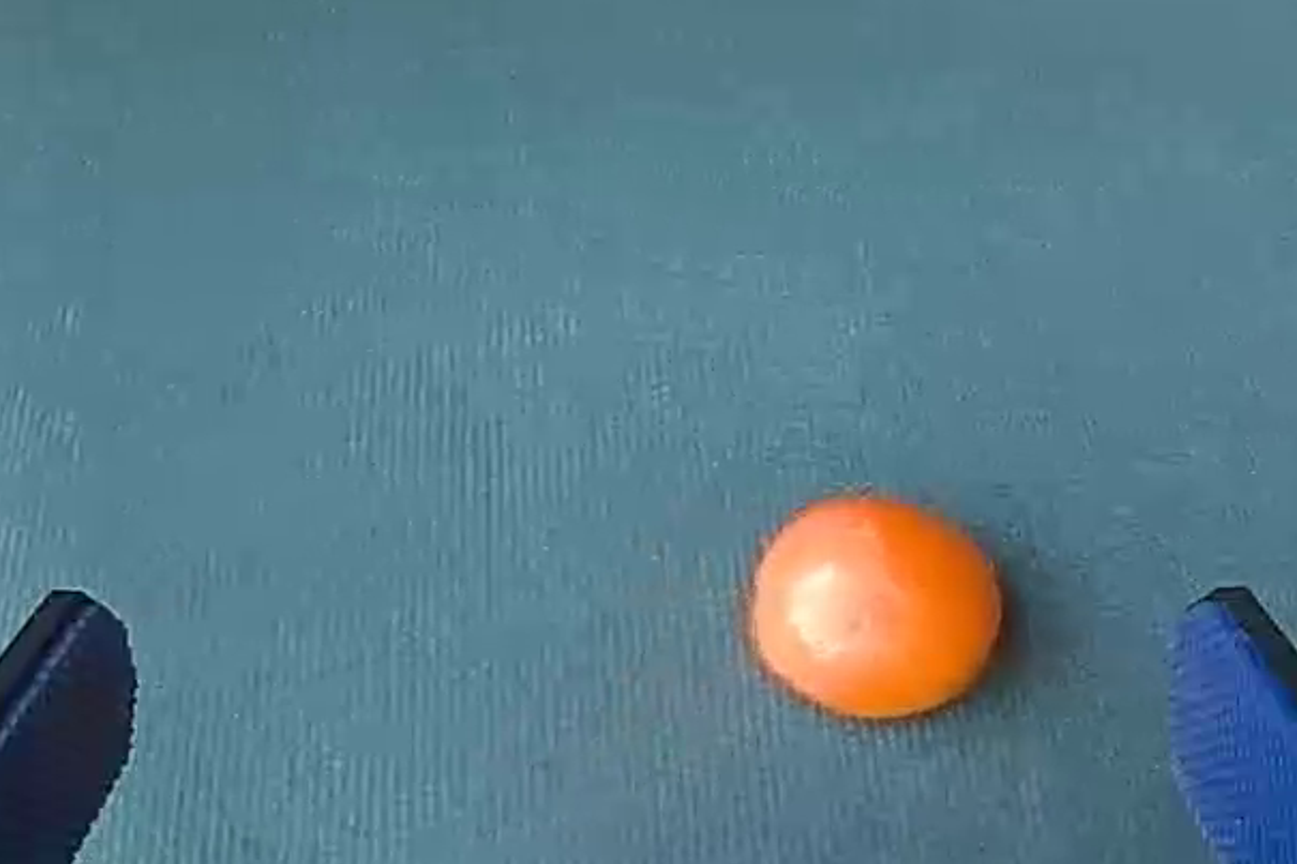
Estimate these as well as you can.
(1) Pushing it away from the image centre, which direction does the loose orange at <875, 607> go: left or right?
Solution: right
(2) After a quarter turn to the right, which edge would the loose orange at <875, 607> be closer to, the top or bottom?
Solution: bottom
